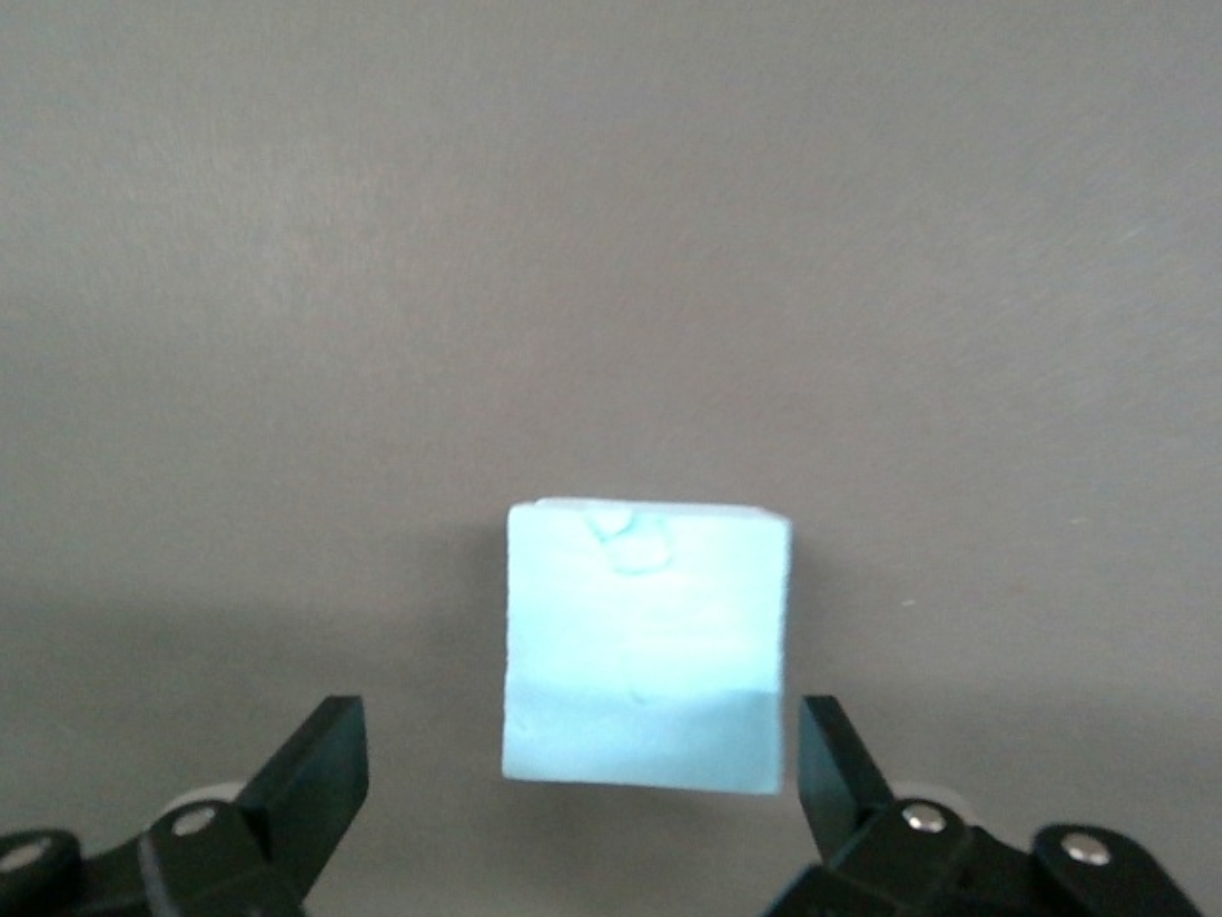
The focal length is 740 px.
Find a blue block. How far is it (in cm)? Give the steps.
Position in the image: (646, 606)
Opposite edges: (640, 784), (650, 504)
Size in pixels = sqrt((650 - 640)^2 + (784 - 504)^2) = 280 px
Actual size ≈ 6.0 cm
Distance = focal length * actual size / size in pixels = 740 * 6.0 / 280 = 15.9 cm
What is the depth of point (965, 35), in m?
0.212
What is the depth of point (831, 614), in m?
0.213
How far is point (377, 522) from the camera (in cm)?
21.8
